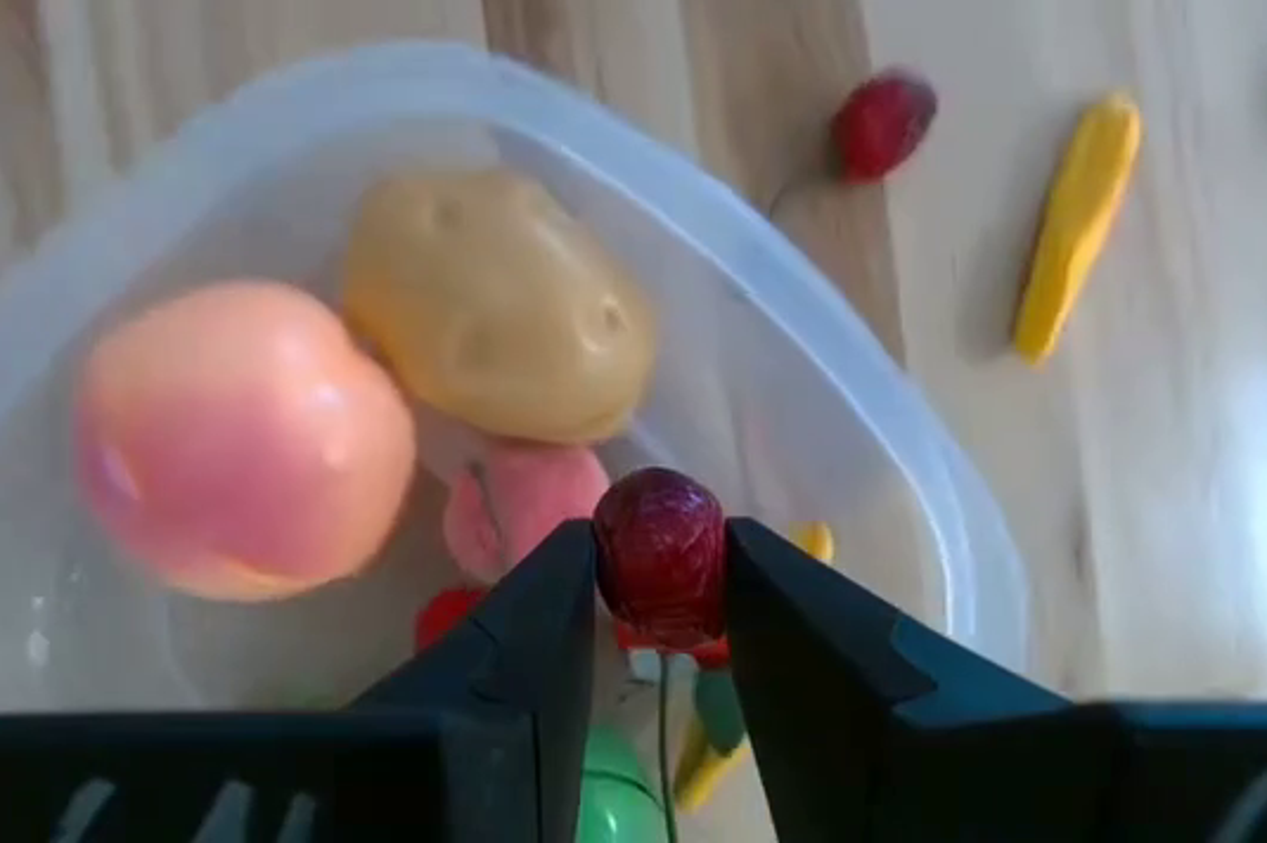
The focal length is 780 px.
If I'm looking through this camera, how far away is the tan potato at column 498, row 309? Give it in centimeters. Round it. 12 cm
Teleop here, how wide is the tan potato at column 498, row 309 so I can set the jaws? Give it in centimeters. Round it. 4 cm
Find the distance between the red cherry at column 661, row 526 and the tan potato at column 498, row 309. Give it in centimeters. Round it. 5 cm
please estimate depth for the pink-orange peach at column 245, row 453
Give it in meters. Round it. 0.11 m
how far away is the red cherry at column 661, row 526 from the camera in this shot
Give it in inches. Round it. 4 in
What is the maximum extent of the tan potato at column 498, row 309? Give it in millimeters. 57 mm
